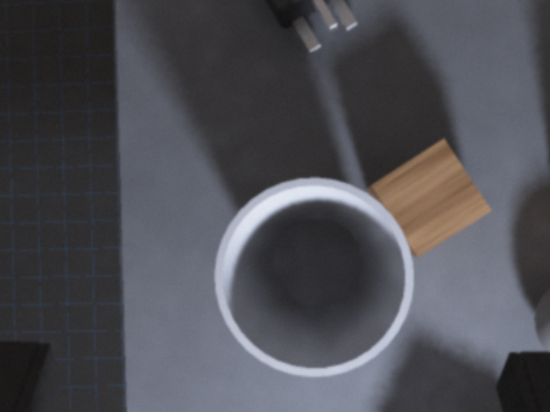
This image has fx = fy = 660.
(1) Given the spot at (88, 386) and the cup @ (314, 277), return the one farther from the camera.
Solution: the spot at (88, 386)
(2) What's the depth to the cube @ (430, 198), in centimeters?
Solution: about 30.3 cm
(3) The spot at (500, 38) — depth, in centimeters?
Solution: about 34.2 cm
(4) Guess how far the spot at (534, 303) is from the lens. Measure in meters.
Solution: about 0.336 m
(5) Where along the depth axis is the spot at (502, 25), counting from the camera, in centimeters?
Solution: about 34.2 cm
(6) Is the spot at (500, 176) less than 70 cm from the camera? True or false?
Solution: true
